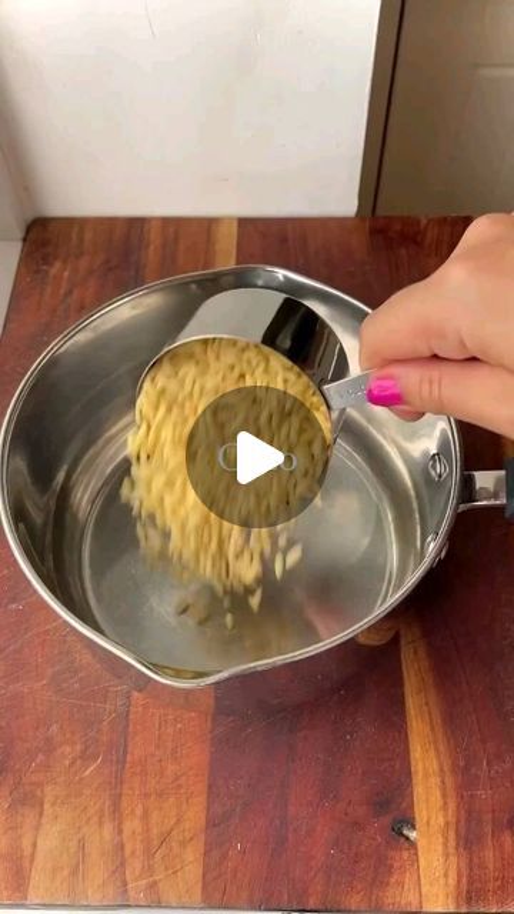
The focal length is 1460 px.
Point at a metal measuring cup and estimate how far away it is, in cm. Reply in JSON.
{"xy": [280, 337], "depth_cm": 57.7}
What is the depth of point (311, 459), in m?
0.578
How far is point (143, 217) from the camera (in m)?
0.653
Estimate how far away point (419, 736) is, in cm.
52.3
